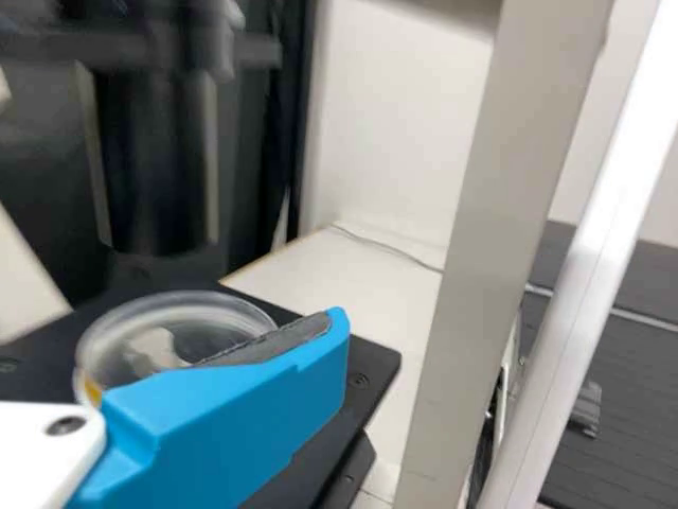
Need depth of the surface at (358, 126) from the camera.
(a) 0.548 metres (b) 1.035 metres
b
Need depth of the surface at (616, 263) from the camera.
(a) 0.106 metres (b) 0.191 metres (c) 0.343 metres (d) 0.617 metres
b
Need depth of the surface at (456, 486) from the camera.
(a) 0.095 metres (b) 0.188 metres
b
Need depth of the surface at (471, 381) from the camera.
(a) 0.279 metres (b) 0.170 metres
b
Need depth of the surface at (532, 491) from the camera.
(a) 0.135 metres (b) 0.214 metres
b
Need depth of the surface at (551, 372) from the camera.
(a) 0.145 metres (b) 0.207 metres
b
